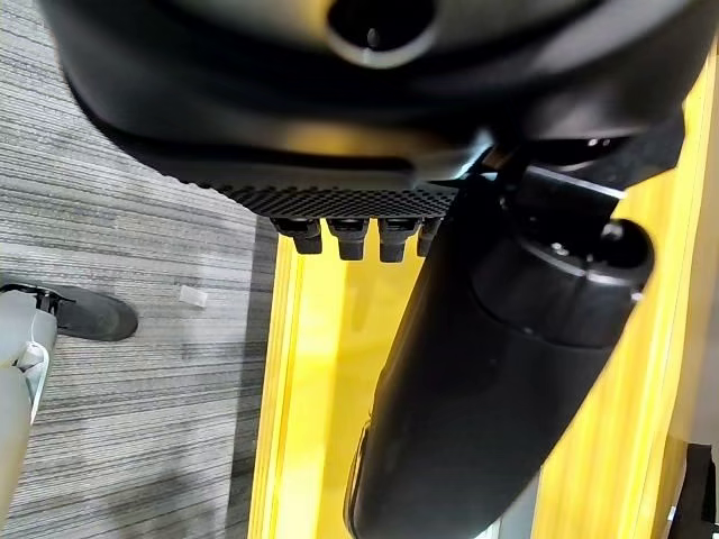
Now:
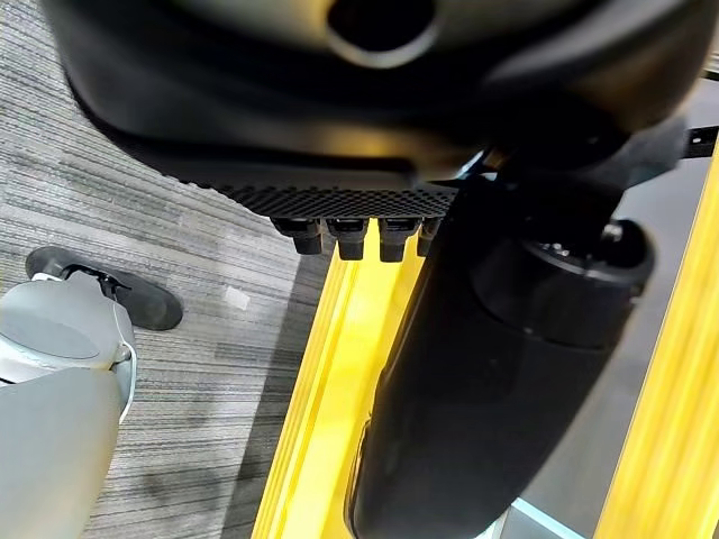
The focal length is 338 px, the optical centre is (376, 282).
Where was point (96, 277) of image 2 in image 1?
[33, 294]
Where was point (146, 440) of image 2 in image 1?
[127, 453]
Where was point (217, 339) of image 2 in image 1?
[180, 341]
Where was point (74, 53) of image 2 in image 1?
on the gripper
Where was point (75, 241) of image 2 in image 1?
[9, 262]
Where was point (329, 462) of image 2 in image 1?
[317, 441]
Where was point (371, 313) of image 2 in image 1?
[332, 287]
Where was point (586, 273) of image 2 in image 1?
on the gripper
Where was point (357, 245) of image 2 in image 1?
on the gripper
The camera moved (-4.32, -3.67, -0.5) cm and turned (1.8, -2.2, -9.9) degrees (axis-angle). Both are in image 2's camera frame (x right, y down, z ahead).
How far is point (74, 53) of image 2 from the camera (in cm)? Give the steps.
In image 1: it moves with the camera, so can't triangulate
Depth ≈ 4.3 cm
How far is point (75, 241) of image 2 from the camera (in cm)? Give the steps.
In image 1: (9, 262)
Lens distortion: too large to triangulate
Depth ≈ 45.2 cm
